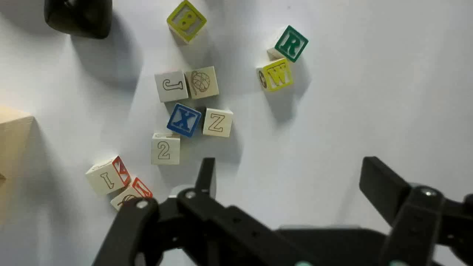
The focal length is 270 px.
**Question:** Using the wrist camera's axes, express the position of the block @ column 219, row 117 relative to the wooden shape-sorter box @ column 15, row 119 as left/right, up/down and forward/back distances. Give it in centimetres.
**Answer:** Right 19.3 centimeters, up 0.4 centimeters and forward 3.7 centimeters

**Question:** At a 1 centimeter opening, is the block @ column 219, row 117 too wide for the gripper fingers? Answer yes or no.
**Answer:** Yes

